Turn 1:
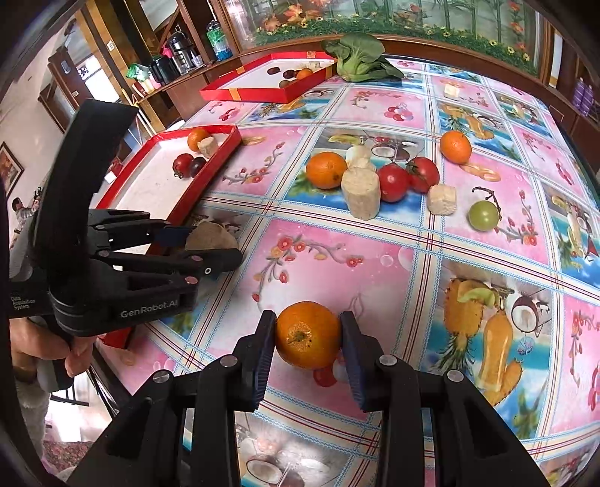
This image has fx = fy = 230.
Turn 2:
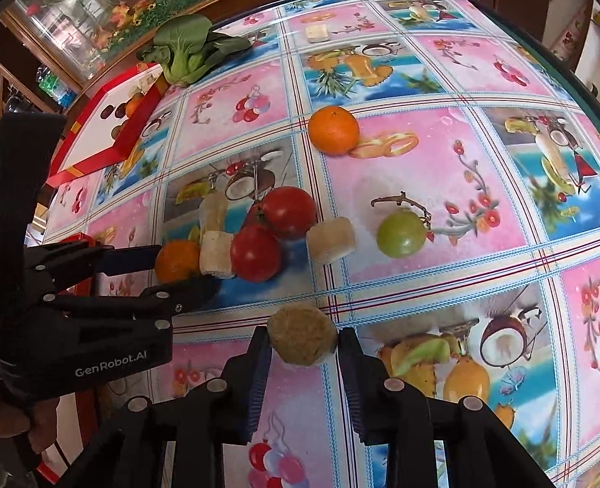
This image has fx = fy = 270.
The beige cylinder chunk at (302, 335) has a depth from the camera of 102 mm.
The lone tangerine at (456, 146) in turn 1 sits 173 mm from the camera.
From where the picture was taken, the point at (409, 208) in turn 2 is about 160 mm away.
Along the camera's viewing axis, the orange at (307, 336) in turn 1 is 98 mm out.
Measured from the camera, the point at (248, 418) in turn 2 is 62 mm away.
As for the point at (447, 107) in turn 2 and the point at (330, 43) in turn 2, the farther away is the point at (330, 43) in turn 2.
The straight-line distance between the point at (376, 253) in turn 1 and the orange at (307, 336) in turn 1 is 94 mm.
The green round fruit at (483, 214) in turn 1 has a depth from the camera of 141 mm.
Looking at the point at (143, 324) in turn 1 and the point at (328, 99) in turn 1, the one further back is the point at (328, 99) in turn 1.
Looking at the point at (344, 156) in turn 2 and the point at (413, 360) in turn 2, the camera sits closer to the point at (413, 360) in turn 2.
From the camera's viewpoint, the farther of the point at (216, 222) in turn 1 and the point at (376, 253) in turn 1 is the point at (216, 222) in turn 1.
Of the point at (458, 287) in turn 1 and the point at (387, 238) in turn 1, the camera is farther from the point at (387, 238) in turn 1.
